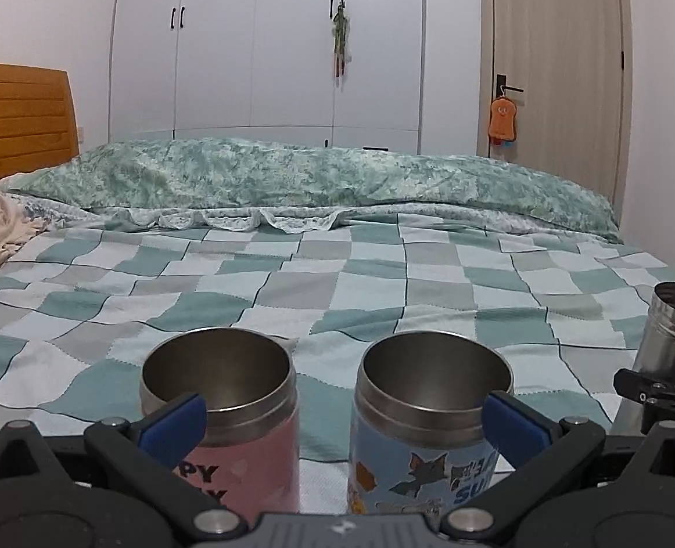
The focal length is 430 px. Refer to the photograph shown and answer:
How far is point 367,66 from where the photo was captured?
2037 millimetres

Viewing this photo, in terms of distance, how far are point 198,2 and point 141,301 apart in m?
2.164

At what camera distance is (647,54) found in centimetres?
175.9

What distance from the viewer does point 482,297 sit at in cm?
60.3

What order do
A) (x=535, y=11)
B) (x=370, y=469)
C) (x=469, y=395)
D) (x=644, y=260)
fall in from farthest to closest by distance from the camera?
(x=535, y=11) > (x=644, y=260) > (x=469, y=395) > (x=370, y=469)

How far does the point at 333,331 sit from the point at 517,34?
2186 millimetres

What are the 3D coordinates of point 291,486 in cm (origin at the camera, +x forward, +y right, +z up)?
(21.7, -2.6, -11.6)

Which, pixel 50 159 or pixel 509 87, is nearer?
pixel 50 159

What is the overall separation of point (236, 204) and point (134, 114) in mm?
1646

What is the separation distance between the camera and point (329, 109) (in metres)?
2.118

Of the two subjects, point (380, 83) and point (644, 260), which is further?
point (380, 83)

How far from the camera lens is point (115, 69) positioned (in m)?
2.112

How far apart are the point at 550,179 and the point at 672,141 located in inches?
50.58

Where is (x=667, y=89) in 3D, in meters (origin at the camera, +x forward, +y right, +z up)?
(1.646, 1.733, 1.000)

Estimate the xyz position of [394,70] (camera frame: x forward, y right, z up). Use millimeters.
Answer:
(2035, 287, 1044)

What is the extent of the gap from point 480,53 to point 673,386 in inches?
86.87

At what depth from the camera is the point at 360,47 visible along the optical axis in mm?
2010

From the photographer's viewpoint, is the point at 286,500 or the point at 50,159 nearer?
the point at 286,500

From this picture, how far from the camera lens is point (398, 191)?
3.349 feet

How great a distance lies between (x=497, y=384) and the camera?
213 mm

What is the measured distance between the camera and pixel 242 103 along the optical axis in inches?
84.10

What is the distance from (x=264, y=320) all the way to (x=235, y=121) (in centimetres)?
192.1

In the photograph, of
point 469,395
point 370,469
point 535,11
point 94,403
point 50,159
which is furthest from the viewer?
point 535,11
